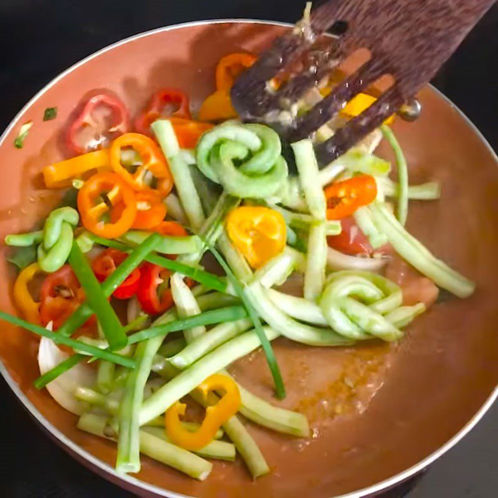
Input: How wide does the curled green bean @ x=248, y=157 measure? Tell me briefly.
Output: Just about 4.9 centimetres.
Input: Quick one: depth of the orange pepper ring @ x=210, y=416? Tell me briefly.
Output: Around 49.7 centimetres.
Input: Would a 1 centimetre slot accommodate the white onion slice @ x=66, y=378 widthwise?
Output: No.
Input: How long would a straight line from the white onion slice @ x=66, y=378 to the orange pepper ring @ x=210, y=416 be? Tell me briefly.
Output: Roughly 7.3 centimetres.
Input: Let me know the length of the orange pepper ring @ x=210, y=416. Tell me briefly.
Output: around 4.0 centimetres
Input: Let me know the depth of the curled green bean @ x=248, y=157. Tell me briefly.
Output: About 55.0 centimetres.
